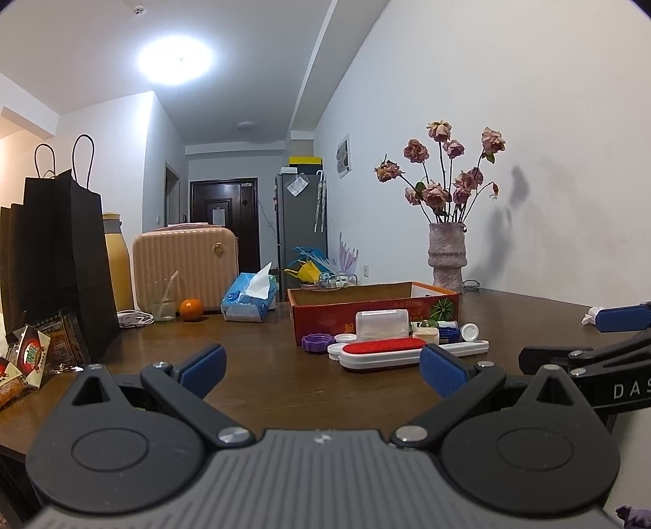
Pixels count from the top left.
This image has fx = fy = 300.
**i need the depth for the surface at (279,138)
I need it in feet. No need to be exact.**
15 feet

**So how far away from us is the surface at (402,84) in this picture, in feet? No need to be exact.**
5 feet

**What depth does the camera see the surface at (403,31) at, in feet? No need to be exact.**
4 feet

